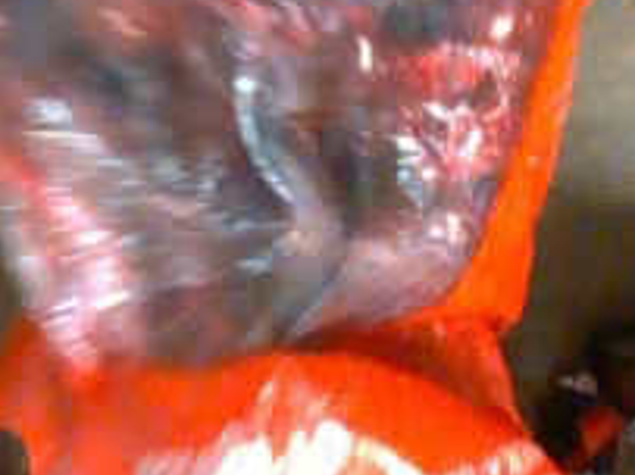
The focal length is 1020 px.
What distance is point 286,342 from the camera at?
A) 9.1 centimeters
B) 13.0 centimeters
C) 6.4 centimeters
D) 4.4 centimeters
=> B
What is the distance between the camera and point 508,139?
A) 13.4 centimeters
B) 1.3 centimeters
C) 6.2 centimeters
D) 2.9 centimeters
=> A
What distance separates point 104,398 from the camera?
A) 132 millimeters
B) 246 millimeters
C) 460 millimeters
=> A
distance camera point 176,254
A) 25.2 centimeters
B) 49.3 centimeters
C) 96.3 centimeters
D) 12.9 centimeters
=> D
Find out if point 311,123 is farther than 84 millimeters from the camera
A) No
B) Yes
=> B
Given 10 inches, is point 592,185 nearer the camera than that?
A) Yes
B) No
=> A
